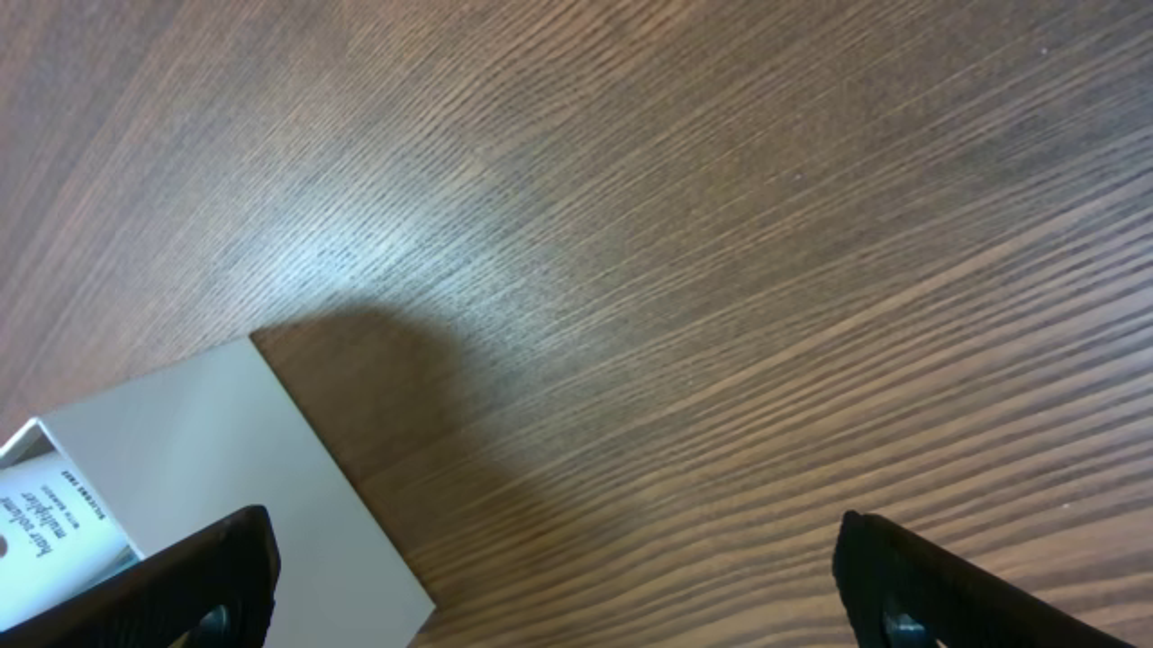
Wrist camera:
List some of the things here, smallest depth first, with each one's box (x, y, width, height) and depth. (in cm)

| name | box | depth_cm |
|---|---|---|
| white bottle | [0, 452, 126, 180] | 22.2 |
| white box | [0, 338, 434, 310] | 25.2 |

